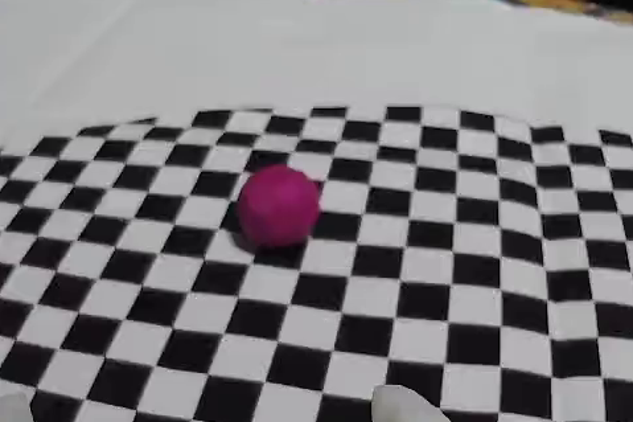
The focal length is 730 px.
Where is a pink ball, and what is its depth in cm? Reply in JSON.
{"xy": [279, 199], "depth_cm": 27.9}
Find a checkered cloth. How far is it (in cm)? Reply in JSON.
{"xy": [490, 262], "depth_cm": 28.9}
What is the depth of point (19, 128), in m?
0.379
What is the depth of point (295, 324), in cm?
26.7
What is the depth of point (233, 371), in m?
0.250
